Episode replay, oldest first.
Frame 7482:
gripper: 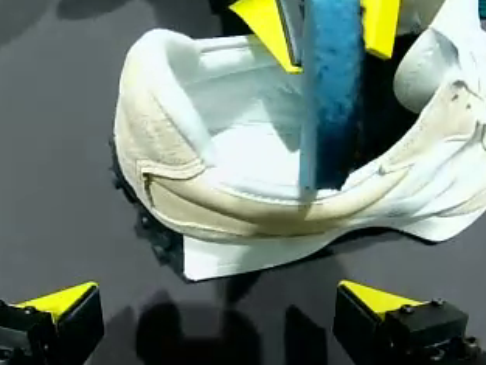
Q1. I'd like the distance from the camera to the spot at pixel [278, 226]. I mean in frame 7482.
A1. Approx. 11.7 cm.

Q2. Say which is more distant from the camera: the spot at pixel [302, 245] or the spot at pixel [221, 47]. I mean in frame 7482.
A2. The spot at pixel [302, 245].

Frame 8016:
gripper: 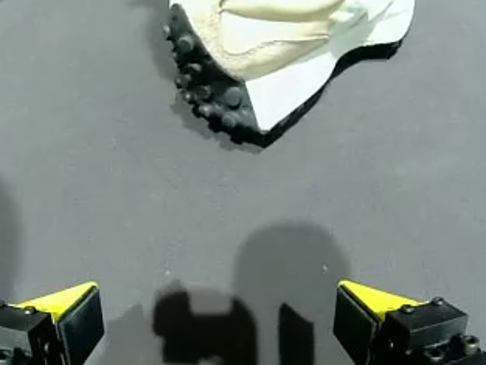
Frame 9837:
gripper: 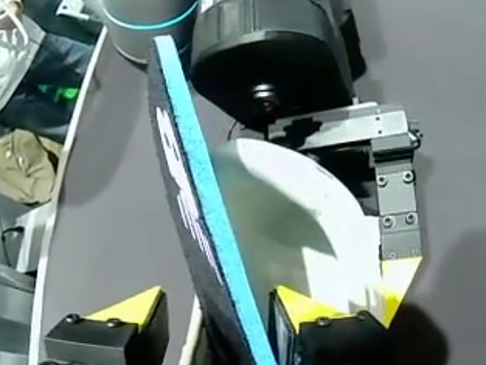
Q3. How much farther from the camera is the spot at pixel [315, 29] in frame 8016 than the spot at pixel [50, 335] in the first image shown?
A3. 12.5 cm.

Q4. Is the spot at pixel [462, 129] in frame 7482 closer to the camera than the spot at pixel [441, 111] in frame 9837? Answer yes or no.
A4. Yes.

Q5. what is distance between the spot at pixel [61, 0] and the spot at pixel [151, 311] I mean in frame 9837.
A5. Approx. 193.8 cm.

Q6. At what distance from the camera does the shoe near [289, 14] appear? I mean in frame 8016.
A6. Approx. 17.7 cm.

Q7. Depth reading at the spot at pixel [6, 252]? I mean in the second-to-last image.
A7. Approx. 19.7 cm.

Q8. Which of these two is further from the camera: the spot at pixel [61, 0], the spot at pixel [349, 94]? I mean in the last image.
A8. The spot at pixel [61, 0].

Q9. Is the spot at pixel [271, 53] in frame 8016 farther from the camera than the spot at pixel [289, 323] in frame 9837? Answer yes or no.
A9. Yes.

